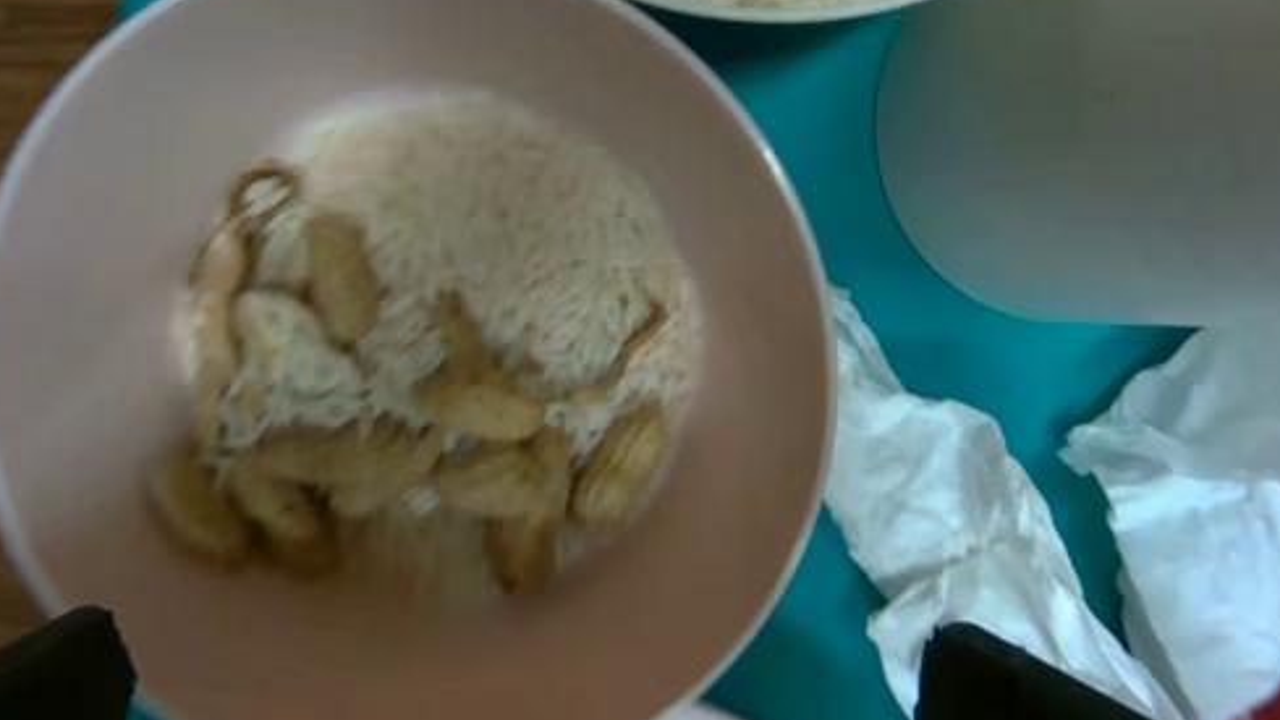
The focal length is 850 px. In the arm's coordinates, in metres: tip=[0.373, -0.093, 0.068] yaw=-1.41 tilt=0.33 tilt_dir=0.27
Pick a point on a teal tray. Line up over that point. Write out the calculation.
Teal tray: pixel (1032, 370)
Spot straight below the gripper: (532, 511)
Gap right in the image ~ 0.092 m
Gap up in the image ~ 0.025 m
Image right, in the arm's axes = (cos(yaw), sin(yaw)) = (cos(-1.41), sin(-1.41)) = (0.160, -0.987)
Image up, in the arm's axes = (-sin(yaw), cos(yaw)) = (0.987, 0.160)
Move = gap right * image right + gap up * image up = 0.092 * (0.160, -0.987) + 0.025 * (0.987, 0.160) = (0.039, -0.087) m
Goal = tip + move = (0.373, -0.093) + (0.039, -0.087) = (0.412, -0.180) m
Distance to move = sqrt(0.039**2 + (-0.087)**2) = 0.095 m
Lined up before the move (within 0.02 m)? 0.095 >= 0.02, so no
